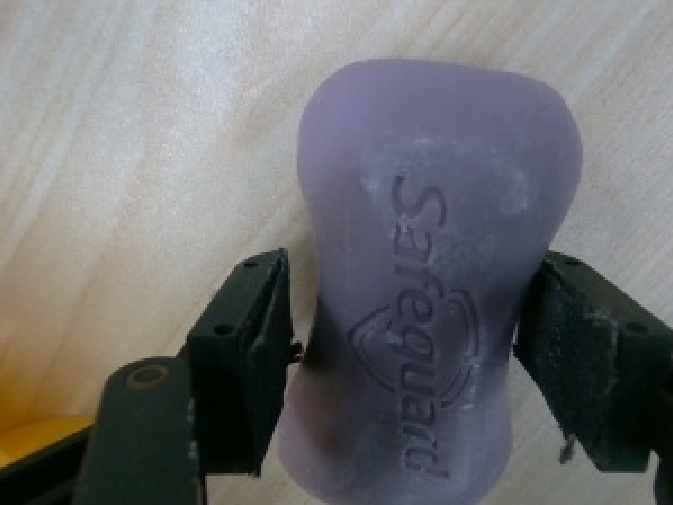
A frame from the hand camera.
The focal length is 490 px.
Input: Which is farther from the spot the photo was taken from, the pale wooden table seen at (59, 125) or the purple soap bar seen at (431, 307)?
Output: pale wooden table
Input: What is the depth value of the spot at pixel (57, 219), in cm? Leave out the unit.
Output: 11.4
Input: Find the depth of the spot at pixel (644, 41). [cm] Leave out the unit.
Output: 9.6
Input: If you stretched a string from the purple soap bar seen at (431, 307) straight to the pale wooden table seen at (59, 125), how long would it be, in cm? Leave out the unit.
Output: 8.8
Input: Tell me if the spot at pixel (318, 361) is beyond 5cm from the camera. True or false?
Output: true
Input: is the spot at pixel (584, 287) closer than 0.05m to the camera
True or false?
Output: false
